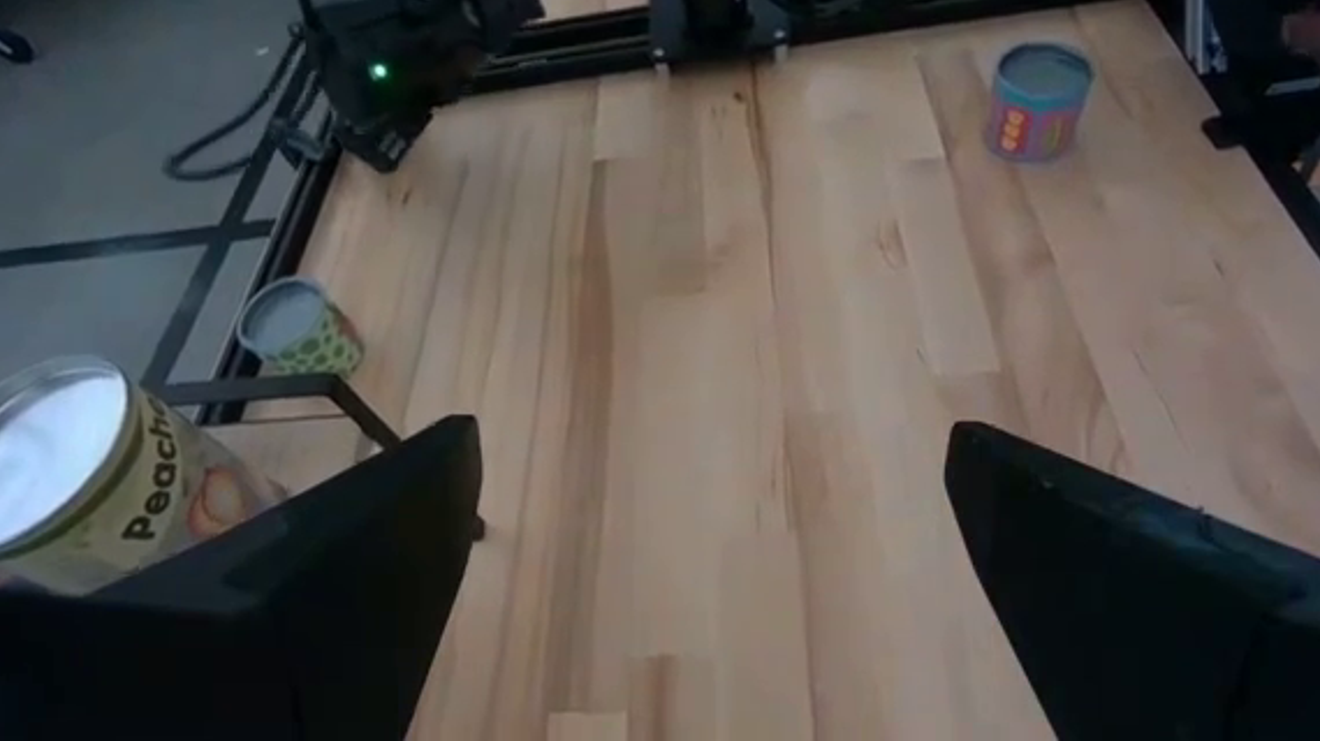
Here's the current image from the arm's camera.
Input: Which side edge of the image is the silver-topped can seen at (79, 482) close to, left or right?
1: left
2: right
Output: 1
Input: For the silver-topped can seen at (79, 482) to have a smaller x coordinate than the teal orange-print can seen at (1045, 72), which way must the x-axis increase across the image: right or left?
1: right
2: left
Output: 1
